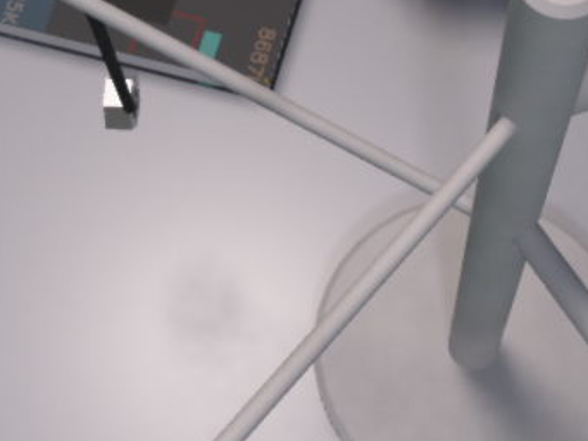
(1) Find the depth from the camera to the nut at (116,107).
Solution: 48.2cm
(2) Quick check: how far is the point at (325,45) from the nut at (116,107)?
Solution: 17.5cm
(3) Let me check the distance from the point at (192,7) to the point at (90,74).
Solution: 5.2cm
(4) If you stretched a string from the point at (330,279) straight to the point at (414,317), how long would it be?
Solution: 3.6cm
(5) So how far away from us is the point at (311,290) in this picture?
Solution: 60.6cm
